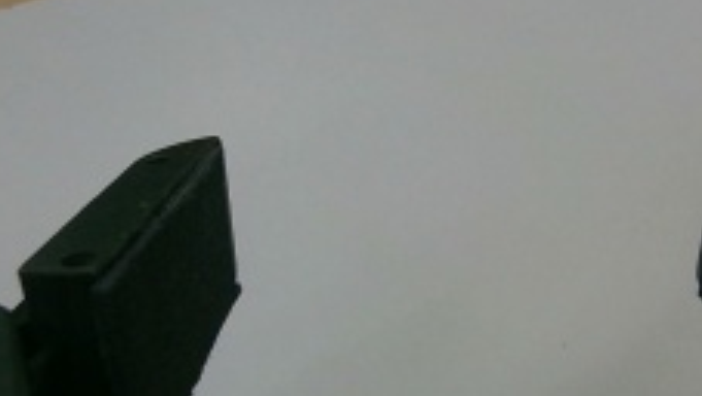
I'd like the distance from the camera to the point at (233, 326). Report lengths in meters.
Somewhere near 0.222 m.
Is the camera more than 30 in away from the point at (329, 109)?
no
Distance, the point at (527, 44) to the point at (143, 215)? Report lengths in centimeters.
Looks like 28.8 cm.
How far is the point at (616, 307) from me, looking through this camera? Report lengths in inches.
Estimated at 8.1 in.
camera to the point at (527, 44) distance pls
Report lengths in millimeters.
Its depth is about 336 mm.
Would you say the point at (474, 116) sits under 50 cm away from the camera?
yes
